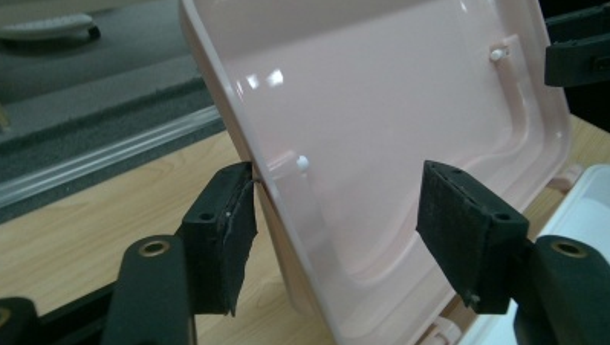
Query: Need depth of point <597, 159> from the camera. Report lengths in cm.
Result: Approx. 41.7 centimetres.
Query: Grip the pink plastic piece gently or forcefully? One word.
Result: Gently
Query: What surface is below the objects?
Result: A light wood-look tabletop
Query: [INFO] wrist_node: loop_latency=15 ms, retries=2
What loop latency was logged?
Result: The logged loop latency was 15 ms.
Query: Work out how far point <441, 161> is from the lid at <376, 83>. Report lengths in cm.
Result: Approx. 6.0 centimetres.
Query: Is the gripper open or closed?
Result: The gripper is open, with its two fingers spread well apart.
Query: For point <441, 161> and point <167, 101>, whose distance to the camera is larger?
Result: Point <167, 101>.
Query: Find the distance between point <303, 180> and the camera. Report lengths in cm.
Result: Approx. 14.0 centimetres.
